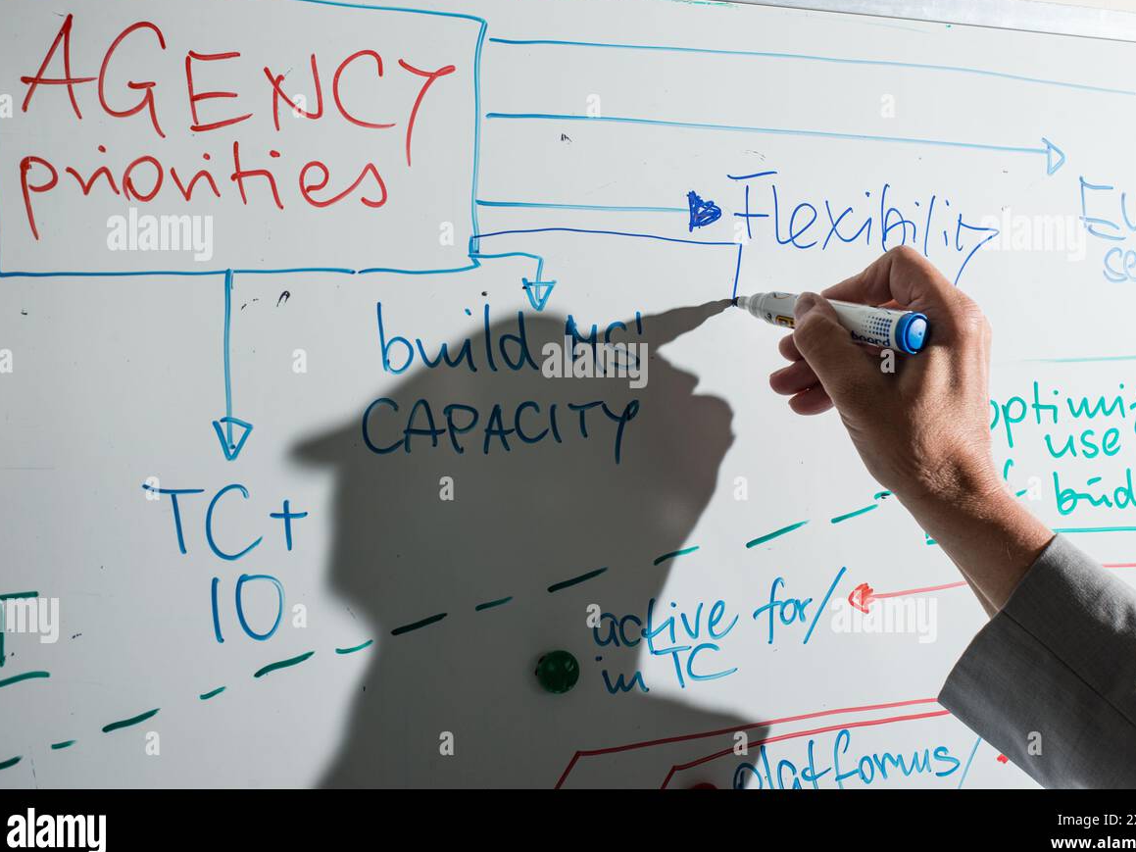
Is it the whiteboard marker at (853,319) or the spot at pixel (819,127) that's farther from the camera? the spot at pixel (819,127)
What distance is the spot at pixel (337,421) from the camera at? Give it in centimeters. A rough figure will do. 66 cm
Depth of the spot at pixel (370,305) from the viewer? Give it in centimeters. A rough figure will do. 66 cm
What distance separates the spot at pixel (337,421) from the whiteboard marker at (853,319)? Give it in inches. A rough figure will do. 14 in
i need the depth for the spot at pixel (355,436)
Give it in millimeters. 659 mm
